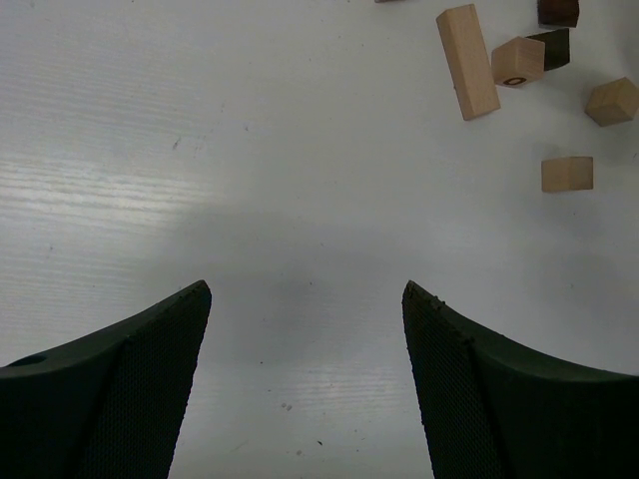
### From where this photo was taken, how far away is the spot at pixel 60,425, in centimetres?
7

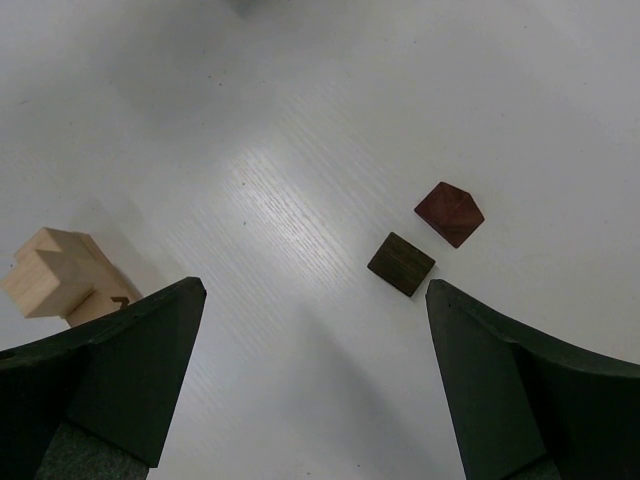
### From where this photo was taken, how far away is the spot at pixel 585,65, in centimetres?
28

